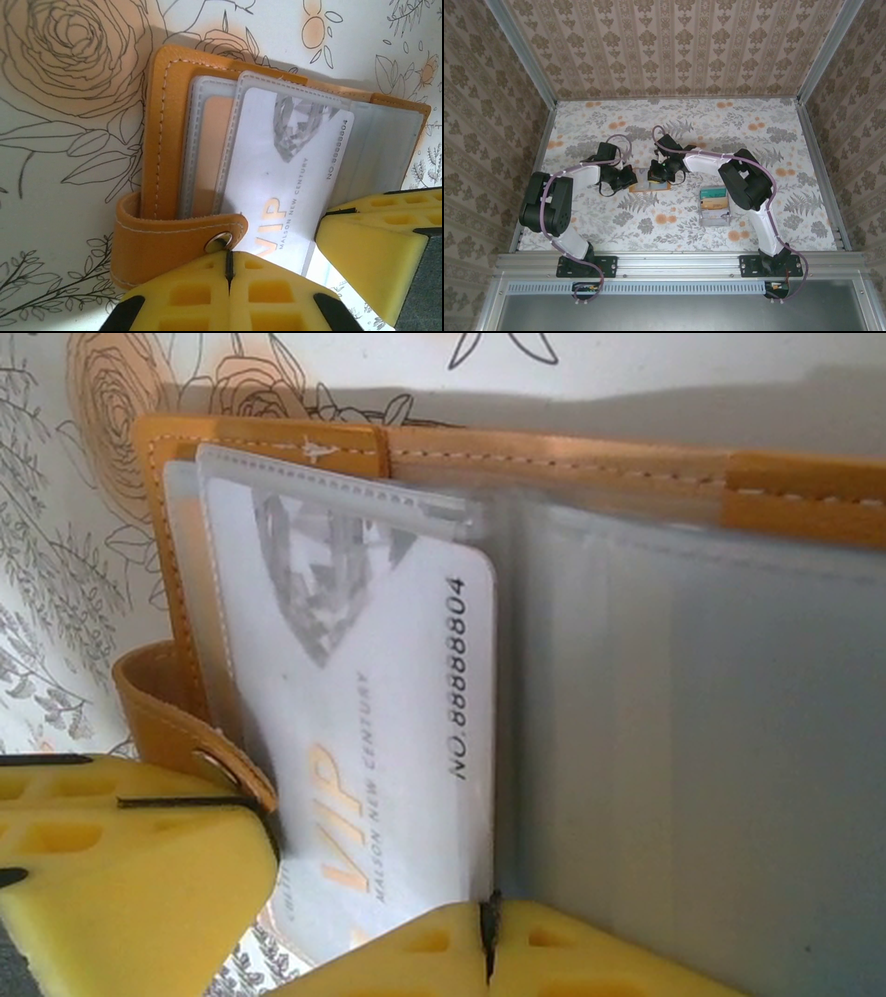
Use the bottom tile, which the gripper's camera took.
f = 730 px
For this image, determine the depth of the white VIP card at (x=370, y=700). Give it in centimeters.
~9.5 cm.
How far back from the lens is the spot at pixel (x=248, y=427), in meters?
~0.103 m.
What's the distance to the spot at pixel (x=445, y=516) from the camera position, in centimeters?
~7.6 cm.
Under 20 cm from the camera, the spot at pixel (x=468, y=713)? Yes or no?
Yes.
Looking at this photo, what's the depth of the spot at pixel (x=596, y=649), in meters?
~0.072 m.
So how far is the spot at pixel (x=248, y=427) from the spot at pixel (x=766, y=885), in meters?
~0.087 m.
